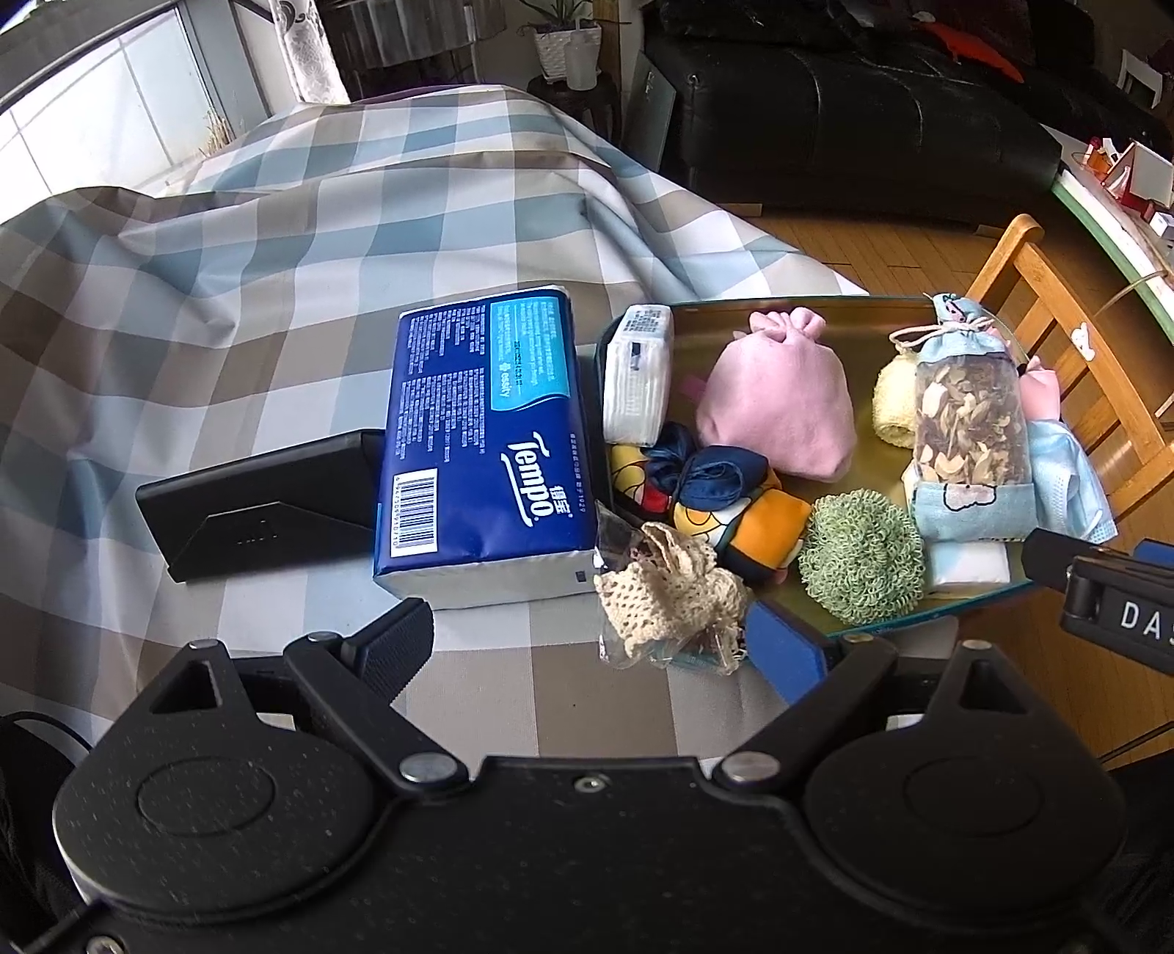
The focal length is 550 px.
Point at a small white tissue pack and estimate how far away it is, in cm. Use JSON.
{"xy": [639, 375], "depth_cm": 23.7}
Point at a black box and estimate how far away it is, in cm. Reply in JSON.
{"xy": [257, 507], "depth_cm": 24.5}
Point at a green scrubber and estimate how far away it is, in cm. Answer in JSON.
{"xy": [863, 562], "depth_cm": 20.7}
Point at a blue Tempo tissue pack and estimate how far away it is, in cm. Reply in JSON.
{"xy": [485, 441], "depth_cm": 23.3}
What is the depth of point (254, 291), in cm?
38.1
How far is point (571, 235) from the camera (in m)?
0.396
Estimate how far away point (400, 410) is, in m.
0.246
